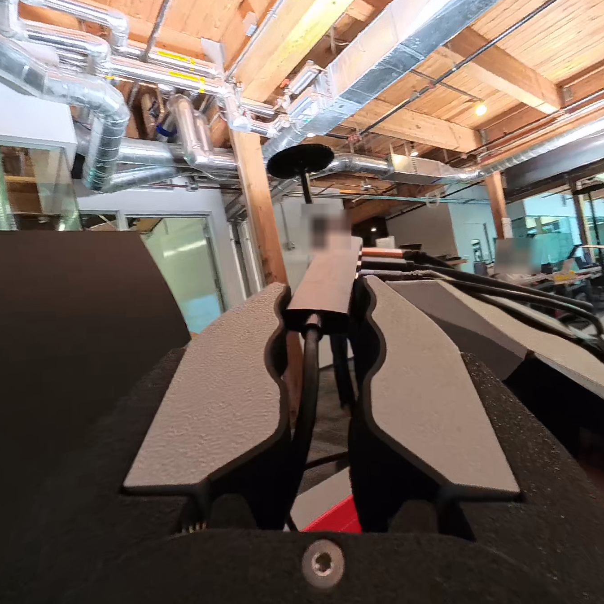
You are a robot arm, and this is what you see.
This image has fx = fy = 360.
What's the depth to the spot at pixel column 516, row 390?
Its depth is about 117 mm.

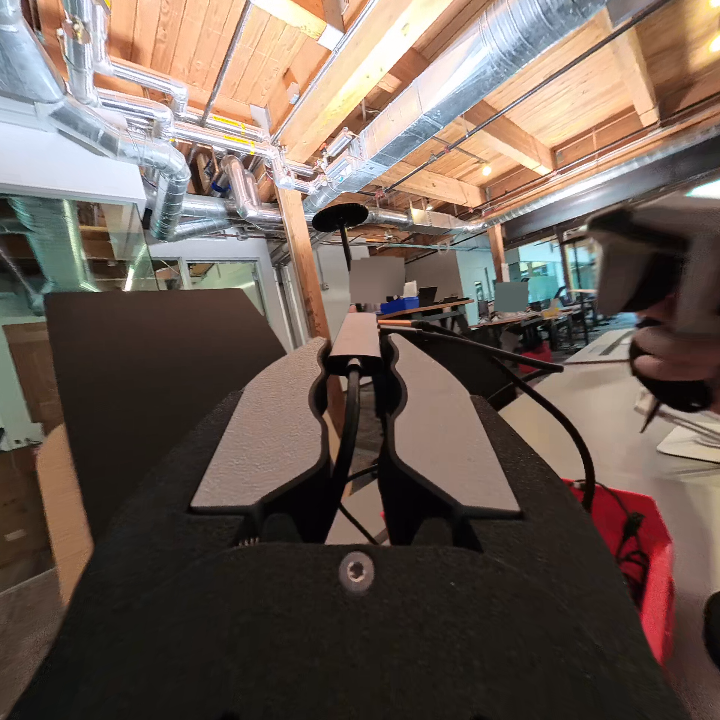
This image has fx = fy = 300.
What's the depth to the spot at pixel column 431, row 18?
Its depth is about 1853 mm.

